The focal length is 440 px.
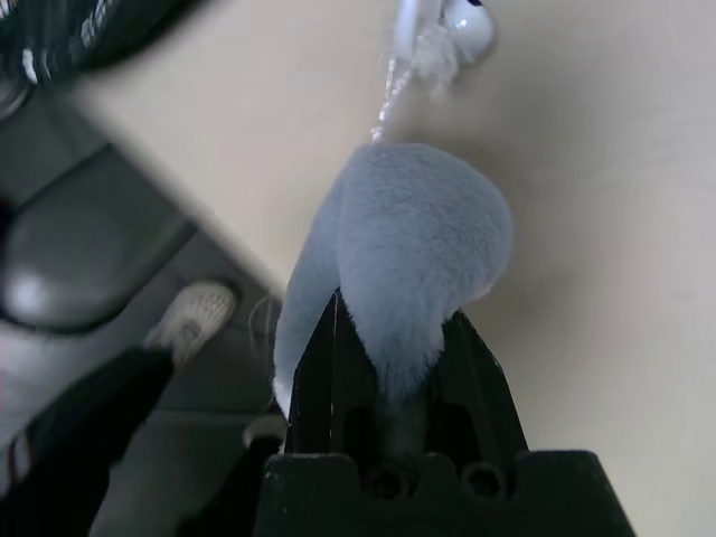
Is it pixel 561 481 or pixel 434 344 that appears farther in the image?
pixel 434 344

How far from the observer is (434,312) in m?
0.099

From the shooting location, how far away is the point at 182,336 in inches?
41.58

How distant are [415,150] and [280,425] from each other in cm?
124.1

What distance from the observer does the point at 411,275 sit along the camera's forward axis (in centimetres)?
10.1

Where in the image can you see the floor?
[168,476]

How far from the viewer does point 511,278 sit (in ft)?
0.520

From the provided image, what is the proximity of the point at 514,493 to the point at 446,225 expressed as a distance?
0.062 metres

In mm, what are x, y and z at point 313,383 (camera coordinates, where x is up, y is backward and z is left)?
(-23, -88, 7)

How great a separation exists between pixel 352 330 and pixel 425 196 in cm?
3.8

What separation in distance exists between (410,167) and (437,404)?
0.194 feet

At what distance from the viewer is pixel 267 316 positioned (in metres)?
1.183

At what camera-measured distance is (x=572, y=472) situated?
63mm

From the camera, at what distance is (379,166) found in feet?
0.370

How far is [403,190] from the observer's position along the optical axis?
4.30 inches

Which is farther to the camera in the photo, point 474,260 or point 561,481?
point 474,260

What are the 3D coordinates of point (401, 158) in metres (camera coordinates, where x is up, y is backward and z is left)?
(0.028, -0.114, -0.013)
